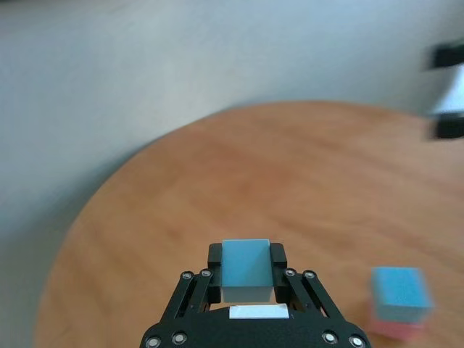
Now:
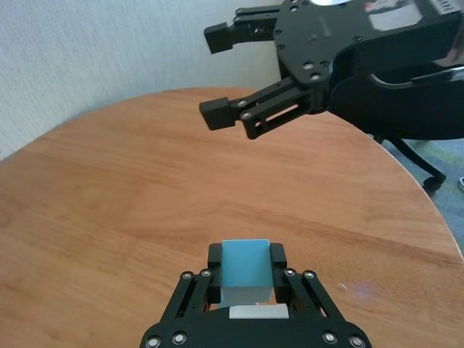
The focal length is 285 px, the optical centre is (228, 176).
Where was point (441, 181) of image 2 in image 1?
out of view
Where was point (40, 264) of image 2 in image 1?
[197, 225]
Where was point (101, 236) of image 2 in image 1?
[249, 216]
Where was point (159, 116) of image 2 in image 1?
[307, 121]
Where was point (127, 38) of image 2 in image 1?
[288, 46]
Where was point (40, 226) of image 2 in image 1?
[197, 193]
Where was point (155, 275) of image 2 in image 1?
[298, 263]
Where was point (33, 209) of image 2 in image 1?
[192, 178]
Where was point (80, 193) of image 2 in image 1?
[232, 175]
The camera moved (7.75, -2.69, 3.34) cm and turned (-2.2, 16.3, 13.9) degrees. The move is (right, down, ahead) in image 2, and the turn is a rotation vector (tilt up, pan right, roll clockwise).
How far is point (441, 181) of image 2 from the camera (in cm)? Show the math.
Same point in image 1: out of view, so can't triangulate
Depth ~ 114.4 cm
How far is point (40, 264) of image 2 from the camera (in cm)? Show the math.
Same point in image 1: (197, 225)
Lens distortion: small
Corrected for the turn = (197, 225) rotated by (2.2, -16.3, -13.9) degrees = (124, 233)
Parallax in x = 124 - 40 = 84 px
Pixels from centre = 124 - 228 = -104 px
Depth = (focal length * move right - pixels from centre * move ahead) / parallax = (285 * 7.75 - (-104) * 3.34) / 84 = (2208.75 - (-347.36)) / 84 = 2556.11 / 84 = 30.4 cm
